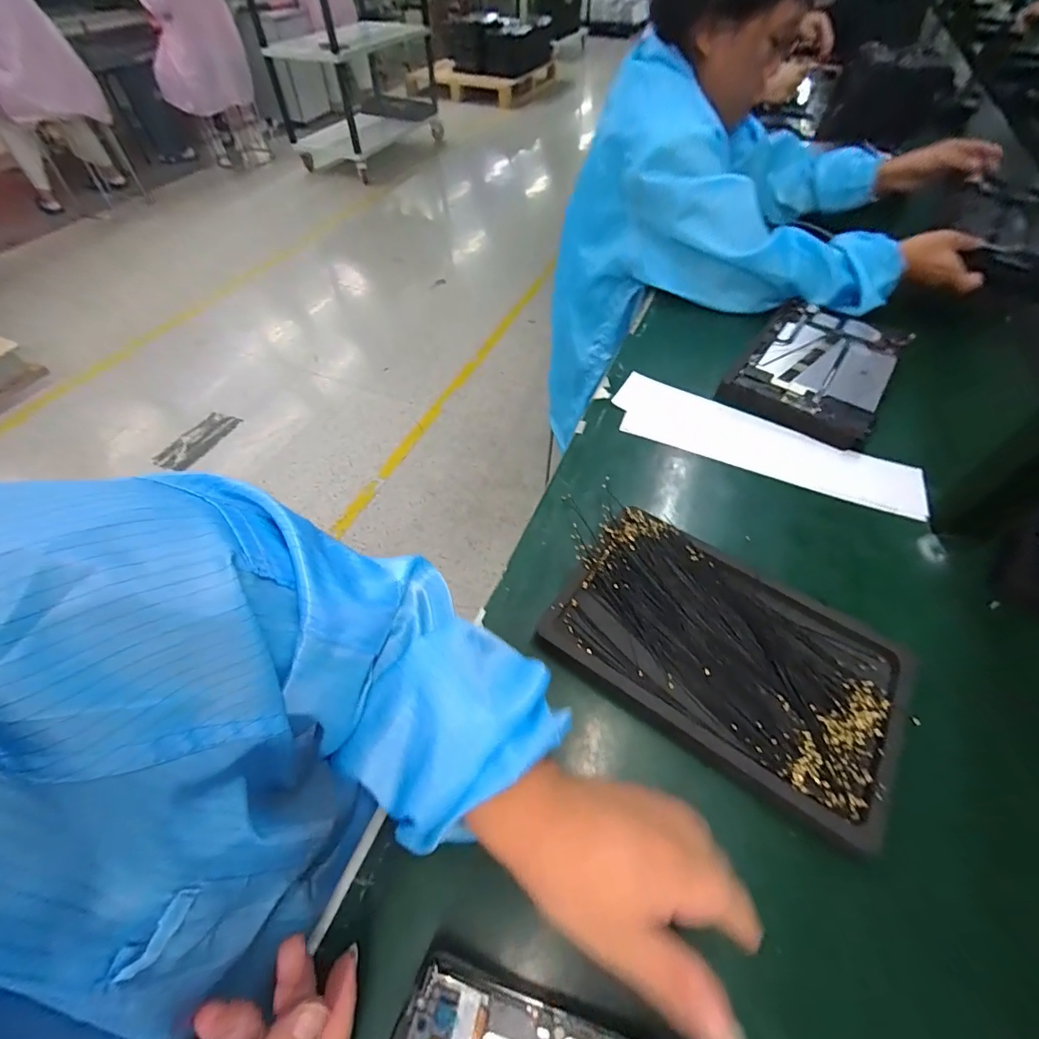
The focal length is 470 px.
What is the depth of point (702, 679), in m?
0.350
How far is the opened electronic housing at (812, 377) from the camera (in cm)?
57.3
